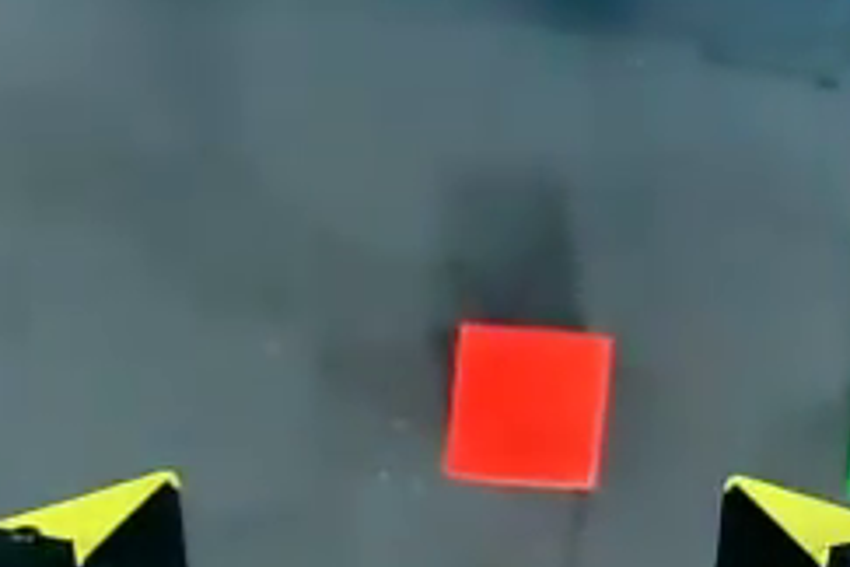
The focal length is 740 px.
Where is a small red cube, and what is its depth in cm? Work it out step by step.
Location: (533, 390)
Opposite edges: (522, 484), (535, 330)
Span in pixels = sqrt((535 - 522)^2 + (484 - 330)^2) = 155 px
True span ≈ 3.0 cm
Depth = focal length * true span / span in pixels = 740 * 3.0 / 155 = 14.3 cm
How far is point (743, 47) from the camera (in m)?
0.175
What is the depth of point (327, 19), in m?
0.174
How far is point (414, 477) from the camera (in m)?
0.161
